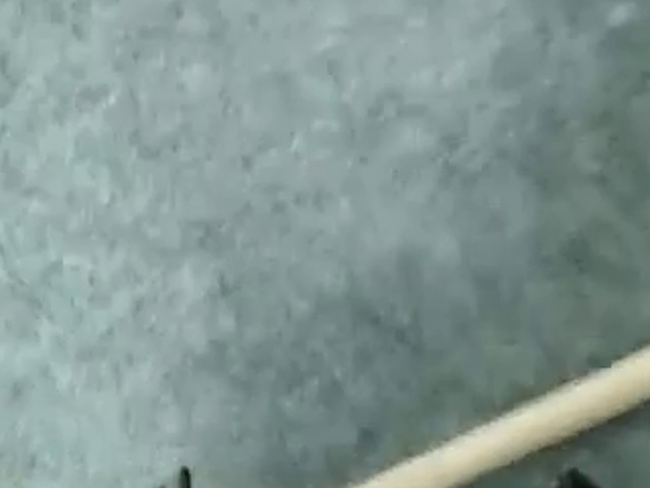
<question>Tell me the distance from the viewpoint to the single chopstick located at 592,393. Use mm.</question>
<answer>133</answer>
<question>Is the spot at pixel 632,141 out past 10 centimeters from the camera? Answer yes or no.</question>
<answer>Yes.</answer>
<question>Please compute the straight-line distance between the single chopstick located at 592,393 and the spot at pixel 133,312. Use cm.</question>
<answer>7.7</answer>
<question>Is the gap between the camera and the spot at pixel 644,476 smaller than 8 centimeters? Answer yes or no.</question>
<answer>No.</answer>
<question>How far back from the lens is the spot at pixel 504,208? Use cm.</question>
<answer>14.3</answer>
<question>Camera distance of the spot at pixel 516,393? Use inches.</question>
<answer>5.4</answer>
